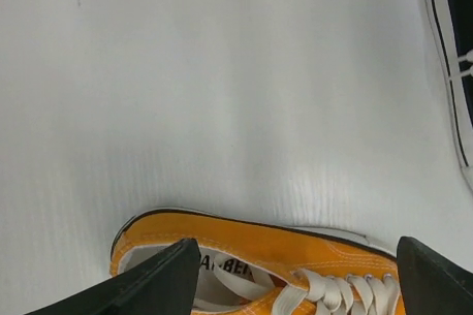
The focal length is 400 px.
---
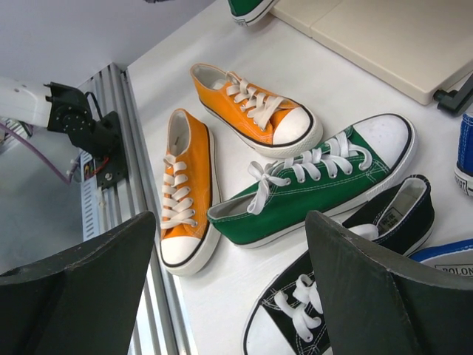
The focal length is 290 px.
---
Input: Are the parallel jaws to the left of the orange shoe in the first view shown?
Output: yes
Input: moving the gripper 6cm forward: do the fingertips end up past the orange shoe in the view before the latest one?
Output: yes
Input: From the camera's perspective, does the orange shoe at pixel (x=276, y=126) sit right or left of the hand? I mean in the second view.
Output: right
